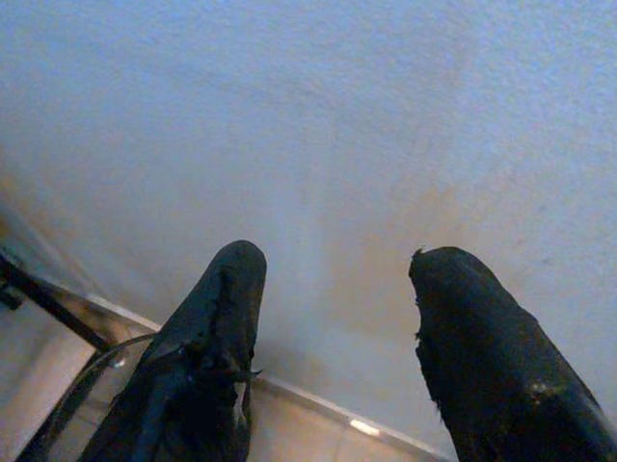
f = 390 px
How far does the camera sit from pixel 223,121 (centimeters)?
22.9
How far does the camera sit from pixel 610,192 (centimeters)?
16.0
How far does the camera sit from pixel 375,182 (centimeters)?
21.2
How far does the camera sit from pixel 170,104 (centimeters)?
23.8
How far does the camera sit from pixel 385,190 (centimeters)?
21.4
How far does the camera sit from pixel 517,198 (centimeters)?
18.2
